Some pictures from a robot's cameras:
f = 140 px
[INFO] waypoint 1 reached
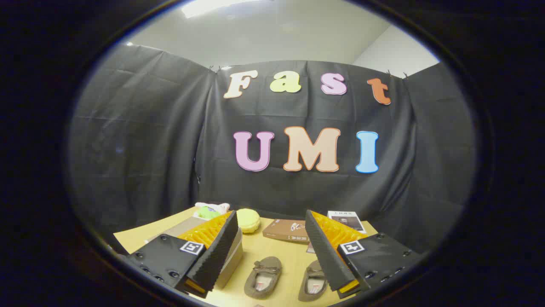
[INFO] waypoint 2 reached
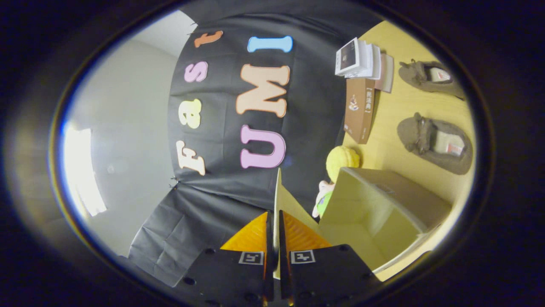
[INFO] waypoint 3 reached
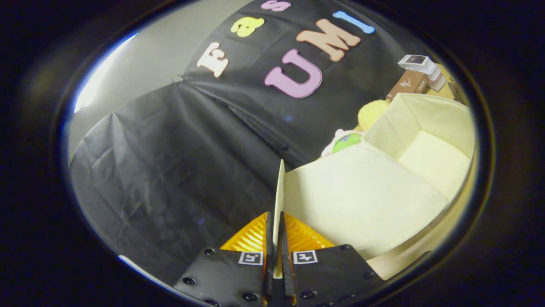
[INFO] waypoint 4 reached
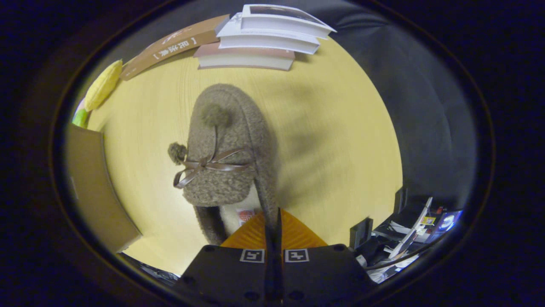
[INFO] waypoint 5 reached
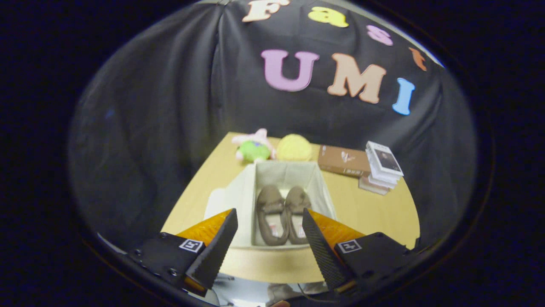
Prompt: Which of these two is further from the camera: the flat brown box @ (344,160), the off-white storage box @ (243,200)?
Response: the flat brown box

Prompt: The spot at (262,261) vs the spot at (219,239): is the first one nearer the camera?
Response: no

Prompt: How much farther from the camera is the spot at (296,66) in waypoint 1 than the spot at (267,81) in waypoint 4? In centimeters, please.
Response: 69.1 centimetres

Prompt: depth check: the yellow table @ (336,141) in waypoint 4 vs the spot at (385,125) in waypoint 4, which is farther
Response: the spot at (385,125) in waypoint 4

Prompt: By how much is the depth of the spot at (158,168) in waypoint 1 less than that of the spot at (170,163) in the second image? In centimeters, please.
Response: 33.9 centimetres

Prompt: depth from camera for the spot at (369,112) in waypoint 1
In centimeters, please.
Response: 77.6 centimetres

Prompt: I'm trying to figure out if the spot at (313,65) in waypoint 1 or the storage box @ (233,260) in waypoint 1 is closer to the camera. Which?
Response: the storage box @ (233,260) in waypoint 1

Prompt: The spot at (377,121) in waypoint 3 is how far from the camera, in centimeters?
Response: 25.2 centimetres

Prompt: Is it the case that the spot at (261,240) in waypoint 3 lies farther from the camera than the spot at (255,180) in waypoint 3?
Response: no

